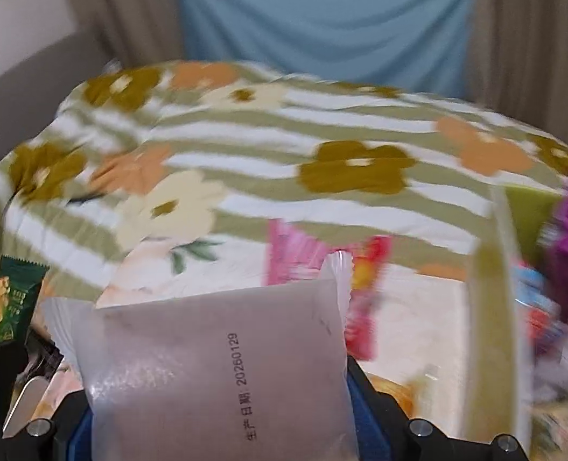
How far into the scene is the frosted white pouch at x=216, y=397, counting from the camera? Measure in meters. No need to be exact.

0.08 meters.

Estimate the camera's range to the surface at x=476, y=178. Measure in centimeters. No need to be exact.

70 centimeters.

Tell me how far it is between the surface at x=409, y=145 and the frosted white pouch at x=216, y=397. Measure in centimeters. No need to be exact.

82 centimeters.

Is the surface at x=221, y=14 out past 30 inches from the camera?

Yes.

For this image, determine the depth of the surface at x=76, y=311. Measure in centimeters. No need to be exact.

8 centimeters.

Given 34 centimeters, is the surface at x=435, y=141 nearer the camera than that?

No.

